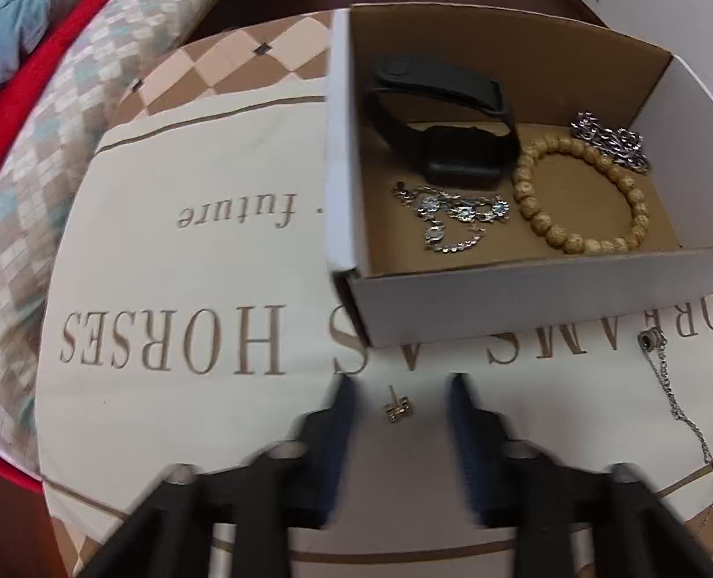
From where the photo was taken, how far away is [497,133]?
0.16 meters

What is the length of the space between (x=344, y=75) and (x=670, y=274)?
11.9cm

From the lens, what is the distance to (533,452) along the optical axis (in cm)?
7.1

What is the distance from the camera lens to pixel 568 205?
14.7 centimetres

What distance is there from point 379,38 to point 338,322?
0.12 m

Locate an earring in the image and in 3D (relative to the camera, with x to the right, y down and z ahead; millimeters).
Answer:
(398, 409), at (15, 45, 126)

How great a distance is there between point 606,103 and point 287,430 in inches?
9.14

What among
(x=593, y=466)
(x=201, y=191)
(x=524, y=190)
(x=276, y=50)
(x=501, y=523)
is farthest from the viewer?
(x=276, y=50)

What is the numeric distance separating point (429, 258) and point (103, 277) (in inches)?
6.89

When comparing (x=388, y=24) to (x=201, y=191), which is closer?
(x=388, y=24)

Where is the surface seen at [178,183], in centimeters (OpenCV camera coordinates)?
(-10.2, -5.9, 17.7)

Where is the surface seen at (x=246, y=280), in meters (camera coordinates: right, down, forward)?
(-0.049, -0.004, 0.151)

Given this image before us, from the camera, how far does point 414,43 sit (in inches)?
4.98

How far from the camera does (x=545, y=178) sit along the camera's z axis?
15.3cm

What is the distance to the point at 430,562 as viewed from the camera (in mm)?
103

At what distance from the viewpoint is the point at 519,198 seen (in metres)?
0.15

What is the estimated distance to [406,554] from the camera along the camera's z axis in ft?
0.35

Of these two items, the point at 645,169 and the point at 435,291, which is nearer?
the point at 435,291
